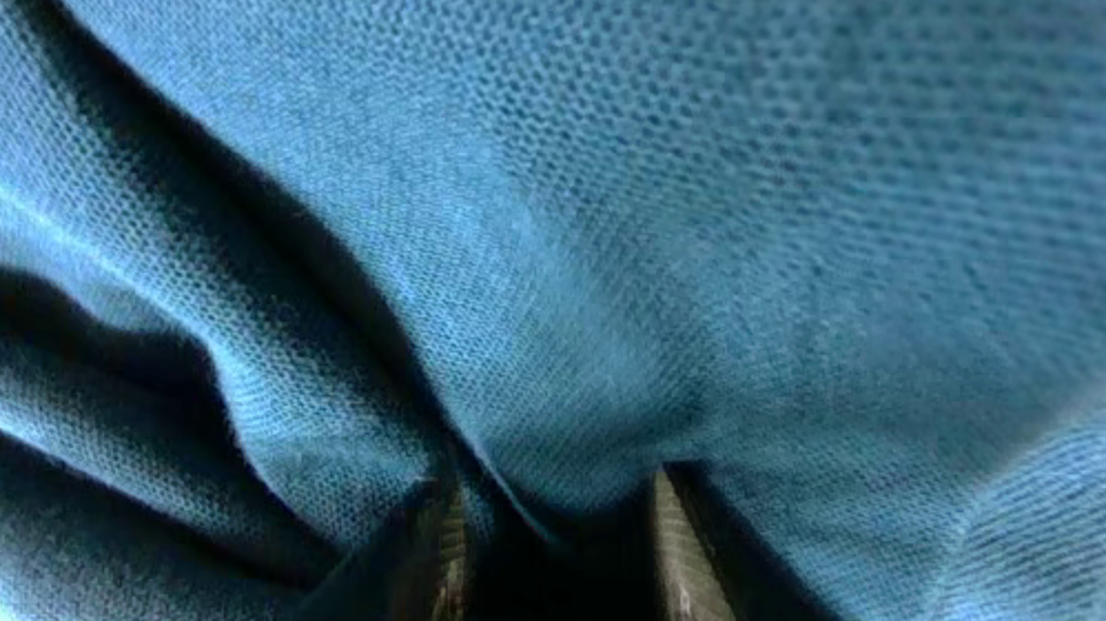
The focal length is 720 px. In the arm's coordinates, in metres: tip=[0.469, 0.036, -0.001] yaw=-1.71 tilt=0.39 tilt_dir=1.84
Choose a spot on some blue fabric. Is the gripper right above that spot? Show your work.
Blue fabric: at (550, 165)
Spot straight below the gripper: (574, 495)
Offset right in the picture: about -0.001 m
Offset up in the picture: about 0.050 m
Picture right, in the arm's axes = (cos(yaw), sin(yaw)) = (cos(-1.71), sin(-1.71)) = (-0.139, -0.990)
Picture up, in the arm's axes = (-sin(yaw), cos(yaw)) = (0.990, -0.139)
Move = offset right * picture right + offset up * picture up = -0.001 * (-0.139, -0.990) + 0.050 * (0.990, -0.139) = (0.050, -0.006) m
Goal = tip + move = (0.469, 0.036) + (0.050, -0.006) = (0.519, 0.030) m
Distance to move = sqrt(0.050^2 + (-0.006)^2) = 0.050 m
Lined up (within 0.02 m)? 0.050 >= 0.02, so no
